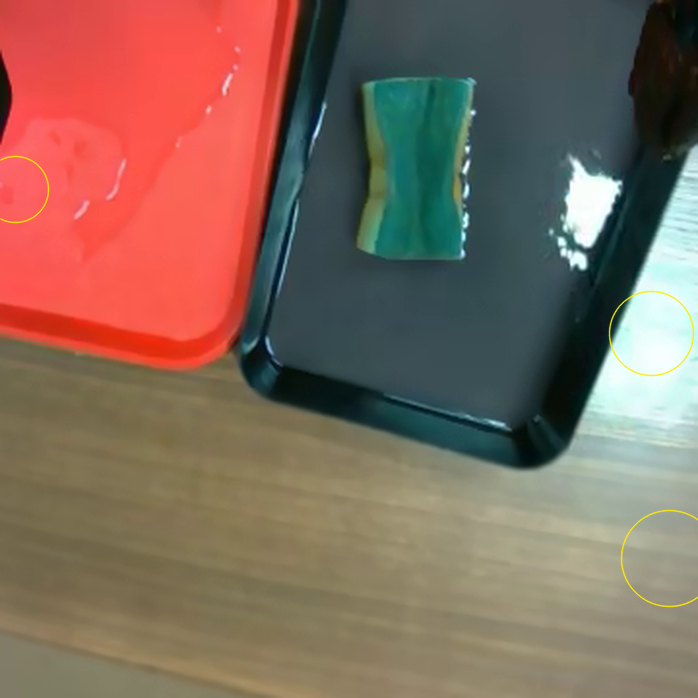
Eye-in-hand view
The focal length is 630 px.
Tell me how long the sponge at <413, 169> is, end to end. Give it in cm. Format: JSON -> {"value_cm": 8.9}
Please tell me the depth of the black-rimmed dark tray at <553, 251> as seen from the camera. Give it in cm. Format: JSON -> {"value_cm": 35.1}
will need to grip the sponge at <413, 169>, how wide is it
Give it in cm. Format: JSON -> {"value_cm": 4.9}
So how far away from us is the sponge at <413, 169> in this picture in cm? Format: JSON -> {"value_cm": 31.9}
